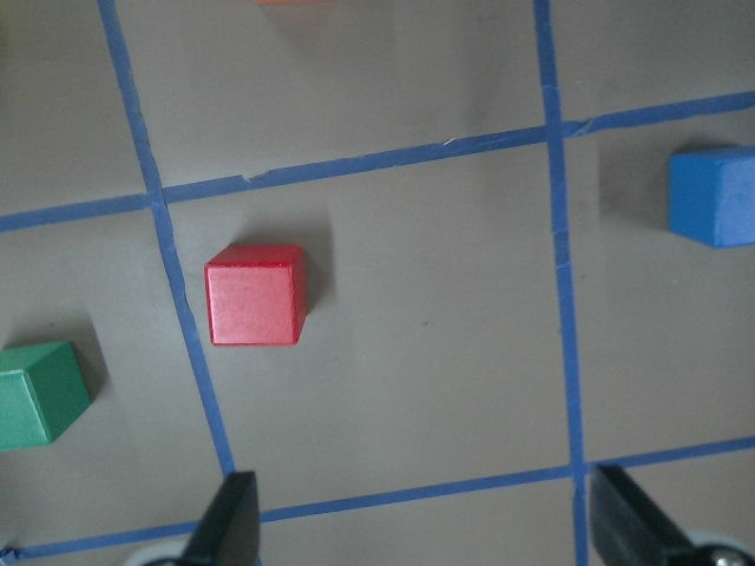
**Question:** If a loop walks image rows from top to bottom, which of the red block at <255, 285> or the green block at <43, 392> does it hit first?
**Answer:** the red block

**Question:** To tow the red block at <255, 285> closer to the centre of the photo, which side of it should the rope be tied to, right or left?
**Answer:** right

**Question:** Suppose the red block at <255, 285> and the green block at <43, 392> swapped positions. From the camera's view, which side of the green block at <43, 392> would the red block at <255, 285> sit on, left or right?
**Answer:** left

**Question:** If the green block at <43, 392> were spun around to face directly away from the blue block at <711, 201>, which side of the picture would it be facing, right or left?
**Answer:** left

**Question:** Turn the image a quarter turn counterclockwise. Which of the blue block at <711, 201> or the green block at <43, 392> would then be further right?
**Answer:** the green block

